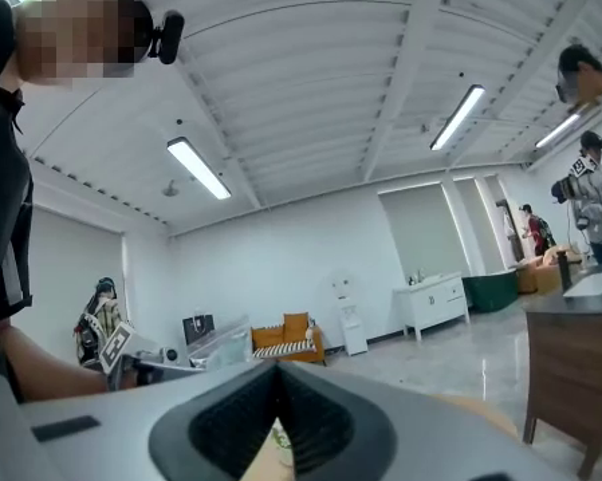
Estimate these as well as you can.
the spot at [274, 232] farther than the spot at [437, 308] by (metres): 0.95
